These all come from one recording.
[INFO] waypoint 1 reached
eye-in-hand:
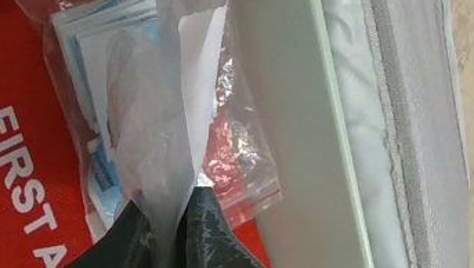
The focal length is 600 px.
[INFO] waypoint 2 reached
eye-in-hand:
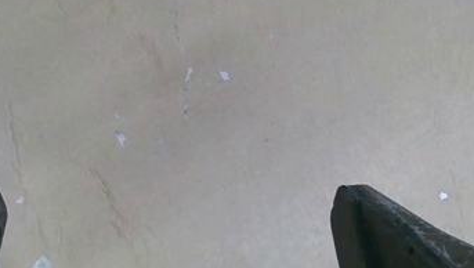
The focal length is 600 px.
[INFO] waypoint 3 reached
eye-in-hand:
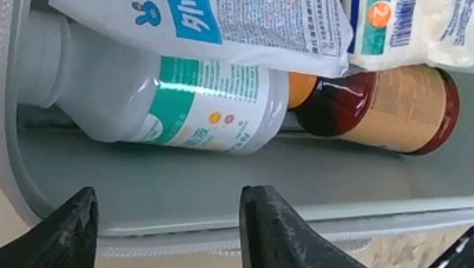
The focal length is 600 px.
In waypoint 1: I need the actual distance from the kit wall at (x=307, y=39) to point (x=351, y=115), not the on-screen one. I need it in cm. 3.7cm
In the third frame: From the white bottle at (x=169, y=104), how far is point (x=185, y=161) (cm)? 2.8cm
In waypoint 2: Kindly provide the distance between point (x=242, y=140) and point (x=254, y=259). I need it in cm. 7.1cm
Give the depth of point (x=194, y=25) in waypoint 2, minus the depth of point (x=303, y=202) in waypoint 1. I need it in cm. 7.5cm
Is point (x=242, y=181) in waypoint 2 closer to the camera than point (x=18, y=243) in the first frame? no
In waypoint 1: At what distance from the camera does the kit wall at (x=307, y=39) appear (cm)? 23.3cm
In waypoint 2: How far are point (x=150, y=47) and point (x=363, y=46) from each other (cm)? 13.7cm
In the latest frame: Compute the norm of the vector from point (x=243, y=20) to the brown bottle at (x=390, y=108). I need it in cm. 9.0cm
